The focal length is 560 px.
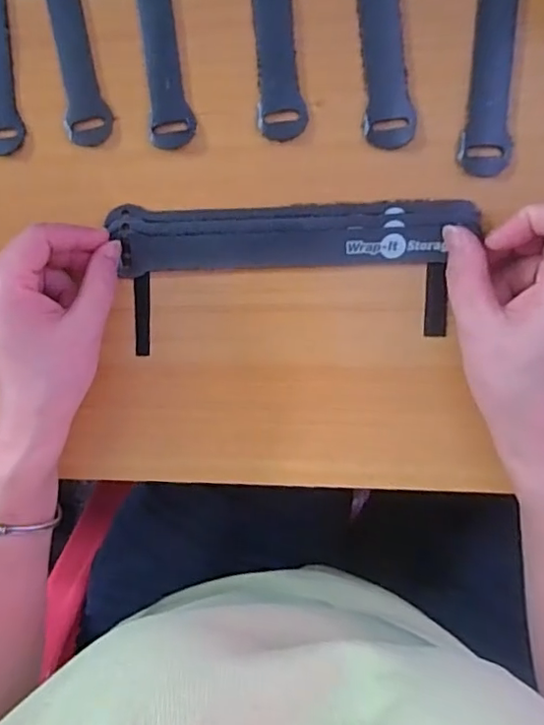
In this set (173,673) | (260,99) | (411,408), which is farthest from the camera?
(411,408)

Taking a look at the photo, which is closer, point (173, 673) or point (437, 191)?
point (173, 673)

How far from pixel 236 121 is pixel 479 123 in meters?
0.127

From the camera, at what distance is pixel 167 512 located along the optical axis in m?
0.418

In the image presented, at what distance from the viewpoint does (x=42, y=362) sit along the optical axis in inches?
10.57

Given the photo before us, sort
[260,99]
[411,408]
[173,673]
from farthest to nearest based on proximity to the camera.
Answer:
[411,408]
[260,99]
[173,673]

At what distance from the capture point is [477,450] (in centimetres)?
33.0

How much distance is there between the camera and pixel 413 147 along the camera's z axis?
0.314m

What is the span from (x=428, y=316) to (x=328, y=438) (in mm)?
89

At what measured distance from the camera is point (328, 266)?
1.061ft

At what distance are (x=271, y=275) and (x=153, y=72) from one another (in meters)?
0.132

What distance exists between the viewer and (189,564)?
40.9 centimetres

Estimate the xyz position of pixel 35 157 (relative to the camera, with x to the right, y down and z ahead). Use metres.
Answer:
(-0.139, -0.121, 0.305)

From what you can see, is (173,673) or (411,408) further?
(411,408)

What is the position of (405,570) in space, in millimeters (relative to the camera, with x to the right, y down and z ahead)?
(87, 142, 428)

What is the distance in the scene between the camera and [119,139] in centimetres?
30.6

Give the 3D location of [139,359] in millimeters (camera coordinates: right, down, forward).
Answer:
(-80, -3, 327)

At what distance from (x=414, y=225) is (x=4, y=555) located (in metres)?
0.280

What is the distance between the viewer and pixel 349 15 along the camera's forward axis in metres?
0.303

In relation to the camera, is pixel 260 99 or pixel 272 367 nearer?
pixel 260 99

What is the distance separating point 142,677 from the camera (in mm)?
223

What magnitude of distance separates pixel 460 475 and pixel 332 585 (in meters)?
0.143

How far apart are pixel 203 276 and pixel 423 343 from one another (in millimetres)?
127
